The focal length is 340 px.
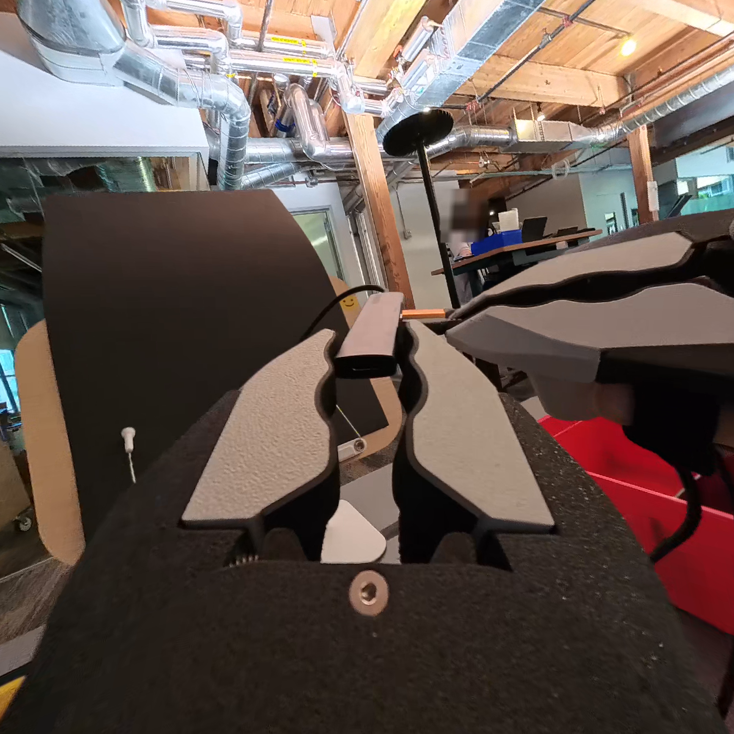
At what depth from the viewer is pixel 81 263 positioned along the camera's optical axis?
371 millimetres

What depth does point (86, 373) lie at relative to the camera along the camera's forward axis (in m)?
0.323

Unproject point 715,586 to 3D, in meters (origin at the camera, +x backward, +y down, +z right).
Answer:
(-0.229, 0.147, 0.235)

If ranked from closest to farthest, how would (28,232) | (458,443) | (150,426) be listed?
(458,443)
(150,426)
(28,232)

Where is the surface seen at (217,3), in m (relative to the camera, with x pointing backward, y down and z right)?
(-2.049, -2.251, -0.912)

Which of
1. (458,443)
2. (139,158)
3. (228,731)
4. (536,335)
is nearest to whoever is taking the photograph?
(228,731)

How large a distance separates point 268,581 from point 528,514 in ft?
0.154

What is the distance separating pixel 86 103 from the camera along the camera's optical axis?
211.0cm

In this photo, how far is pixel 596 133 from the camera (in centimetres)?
472.9

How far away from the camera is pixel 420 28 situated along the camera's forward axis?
2304 mm

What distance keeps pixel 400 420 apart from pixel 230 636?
0.369 metres

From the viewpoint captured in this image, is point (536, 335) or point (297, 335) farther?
point (297, 335)

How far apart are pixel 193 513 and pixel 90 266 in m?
0.428

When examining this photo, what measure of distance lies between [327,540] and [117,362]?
316mm

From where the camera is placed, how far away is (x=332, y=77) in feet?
8.414

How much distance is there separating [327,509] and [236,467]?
0.021m

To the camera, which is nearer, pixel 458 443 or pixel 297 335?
pixel 458 443

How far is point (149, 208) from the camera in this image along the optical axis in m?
0.450

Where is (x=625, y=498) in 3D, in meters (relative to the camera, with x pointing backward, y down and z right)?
(-0.261, 0.101, 0.200)

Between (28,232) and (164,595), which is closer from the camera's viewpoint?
(164,595)

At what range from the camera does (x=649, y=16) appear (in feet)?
11.643

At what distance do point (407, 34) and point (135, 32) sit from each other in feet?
6.626

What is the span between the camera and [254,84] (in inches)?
103.42
